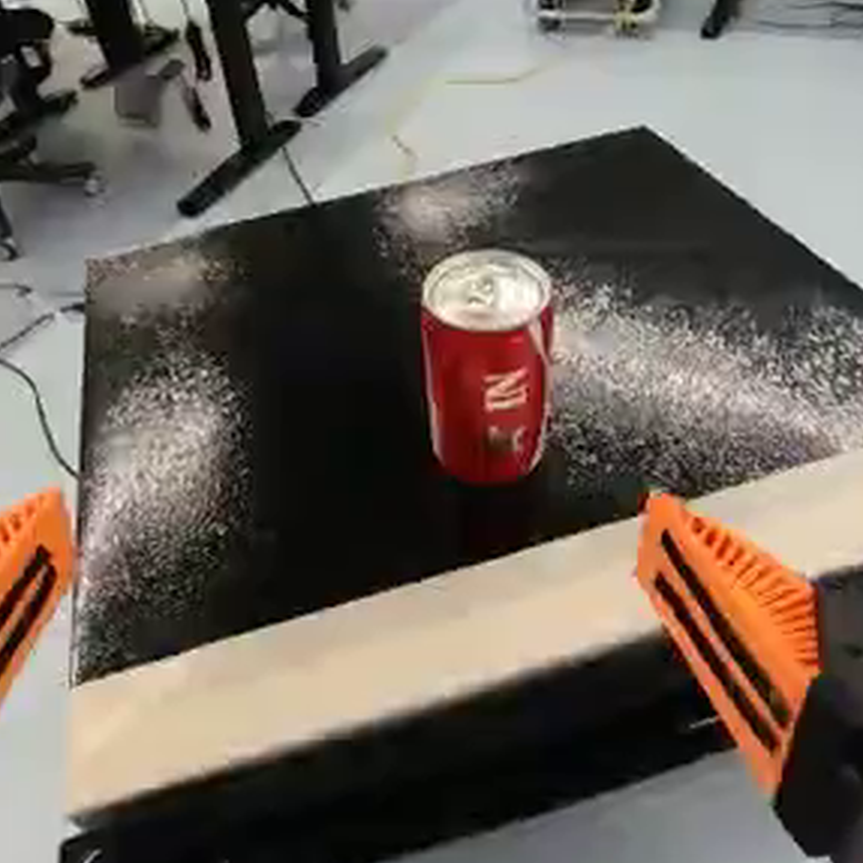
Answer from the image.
What's the span of the red can along its longest direction? In cm, please. No need to be exact.
12 centimetres.
Before I do anything, I need to know how wide the red can is. In cm, please. No need to be exact.
5 centimetres.
Which of the red can or the black fridge is the shorter distance from the camera?
The red can.
